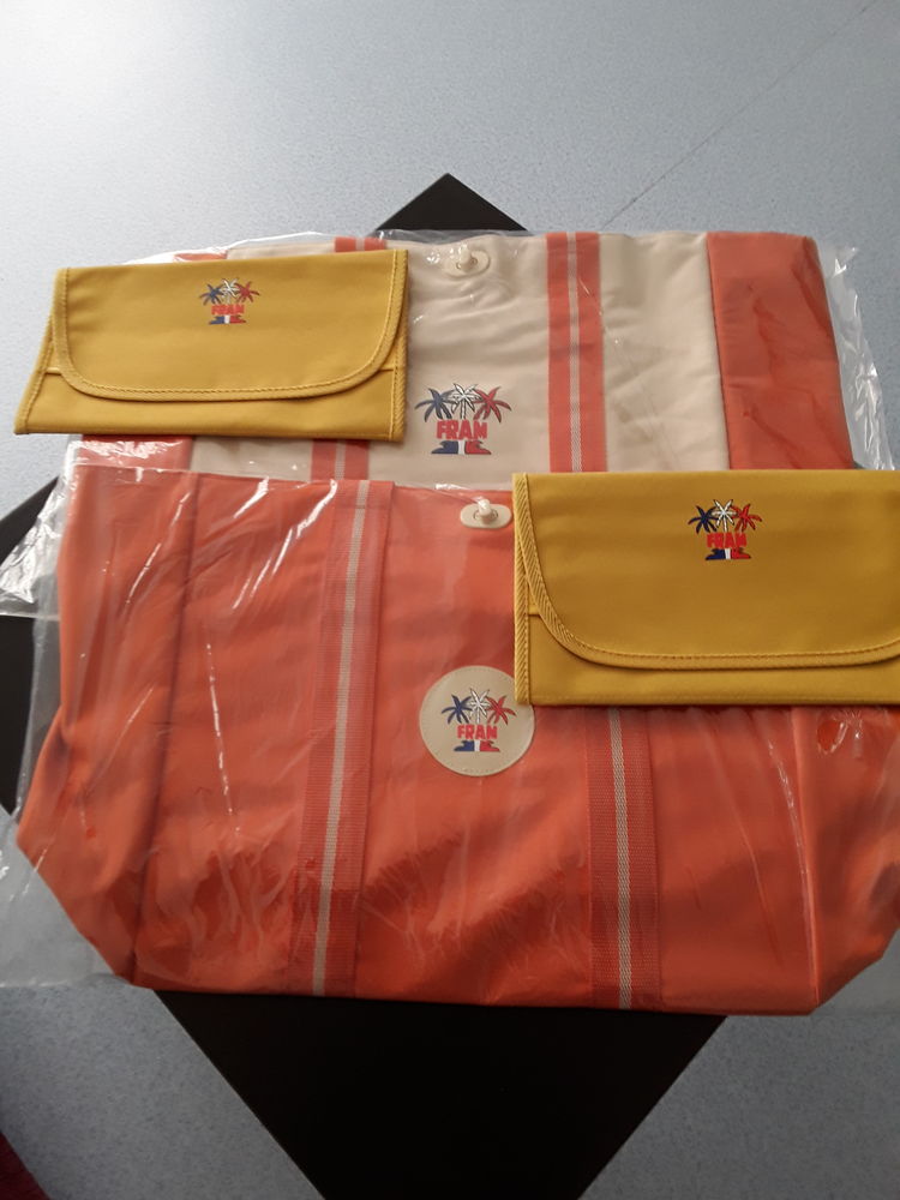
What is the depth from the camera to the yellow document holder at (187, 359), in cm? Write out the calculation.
Opposite edges: (41, 342), (407, 349)
Actual span parallel to the image plane ≈ 25.3 cm
Span in pixels = √((407 - 41)² + (349 - 342)²) = 366 px
Focal length ≈ 940 px
Depth = focal length × actual span / span in pixels = 940 × 25.3 / 366 = 65.0 cm
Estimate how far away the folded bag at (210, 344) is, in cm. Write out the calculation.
Opposite edges: (41, 344), (405, 344)
Actual span parallel to the image plane ≈ 25.2 cm
Span in pixels = 405 - 41 = 364 px
Depth = focal length × actual span / span in pixels = 940 × 25.2 / 364 = 65.1 cm
